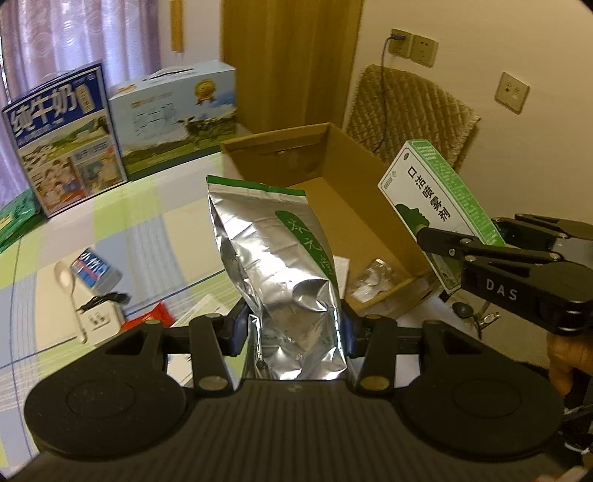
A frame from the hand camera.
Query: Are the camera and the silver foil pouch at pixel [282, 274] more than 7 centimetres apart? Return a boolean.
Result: True
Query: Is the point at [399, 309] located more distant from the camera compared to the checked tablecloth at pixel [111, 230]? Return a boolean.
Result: False
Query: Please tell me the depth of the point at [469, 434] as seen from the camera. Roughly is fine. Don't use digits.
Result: Four centimetres.
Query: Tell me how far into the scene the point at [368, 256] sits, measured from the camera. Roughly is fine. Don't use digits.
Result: Forty-five centimetres.
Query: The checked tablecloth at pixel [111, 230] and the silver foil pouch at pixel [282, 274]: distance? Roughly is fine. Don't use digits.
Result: Forty-six centimetres.
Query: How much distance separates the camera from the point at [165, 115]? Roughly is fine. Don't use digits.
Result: Forty-nine centimetres.
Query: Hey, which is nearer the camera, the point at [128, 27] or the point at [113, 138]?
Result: The point at [113, 138].
